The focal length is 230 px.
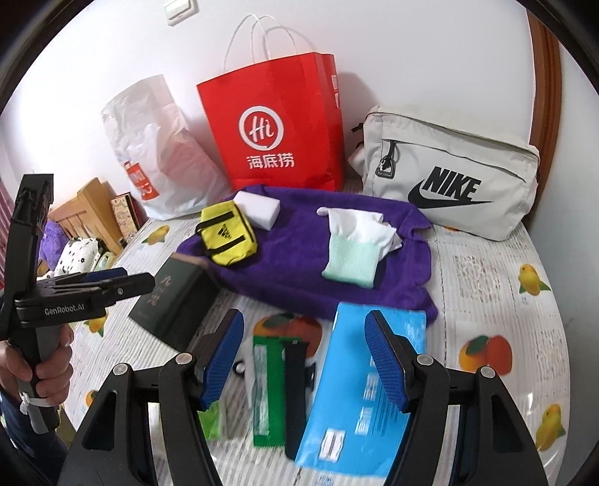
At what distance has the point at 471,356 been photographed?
19.2 centimetres

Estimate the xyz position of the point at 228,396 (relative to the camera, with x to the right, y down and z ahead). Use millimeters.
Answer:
(-85, 159, 212)

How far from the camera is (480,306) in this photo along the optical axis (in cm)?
23.1

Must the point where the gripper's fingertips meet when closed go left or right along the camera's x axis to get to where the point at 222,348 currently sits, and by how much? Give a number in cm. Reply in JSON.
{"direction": "left", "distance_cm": 3.5}

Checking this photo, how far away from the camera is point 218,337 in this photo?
88 mm

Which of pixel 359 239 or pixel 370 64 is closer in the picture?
pixel 359 239

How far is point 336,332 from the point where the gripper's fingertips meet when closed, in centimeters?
7.9

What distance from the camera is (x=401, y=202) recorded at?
340 mm

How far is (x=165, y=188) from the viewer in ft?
1.29

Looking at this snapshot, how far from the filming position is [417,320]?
0.19m

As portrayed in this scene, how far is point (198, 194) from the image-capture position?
0.44 m

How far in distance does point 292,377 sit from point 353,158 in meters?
0.36

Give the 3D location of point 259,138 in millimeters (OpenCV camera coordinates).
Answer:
(-78, -203, 361)

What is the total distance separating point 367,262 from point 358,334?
0.376ft

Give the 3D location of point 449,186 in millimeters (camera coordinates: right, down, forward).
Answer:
(221, -103, 290)

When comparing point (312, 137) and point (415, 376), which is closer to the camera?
point (415, 376)

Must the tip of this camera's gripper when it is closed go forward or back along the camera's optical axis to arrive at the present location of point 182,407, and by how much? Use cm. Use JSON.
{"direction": "back", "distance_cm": 7.9}

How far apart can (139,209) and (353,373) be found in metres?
0.94

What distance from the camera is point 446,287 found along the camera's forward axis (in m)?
0.26

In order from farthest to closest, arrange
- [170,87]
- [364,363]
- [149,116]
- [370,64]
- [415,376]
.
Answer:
[170,87] → [370,64] → [149,116] → [364,363] → [415,376]

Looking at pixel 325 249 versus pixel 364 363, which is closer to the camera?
pixel 364 363

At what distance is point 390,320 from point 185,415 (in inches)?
7.16

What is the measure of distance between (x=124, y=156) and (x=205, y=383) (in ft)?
1.64

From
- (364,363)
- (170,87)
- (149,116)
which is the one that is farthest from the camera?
(170,87)

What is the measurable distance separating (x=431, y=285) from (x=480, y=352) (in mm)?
114

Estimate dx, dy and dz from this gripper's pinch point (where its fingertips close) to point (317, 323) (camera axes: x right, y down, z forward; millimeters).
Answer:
(15, 46, 135)

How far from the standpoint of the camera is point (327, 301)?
244 mm
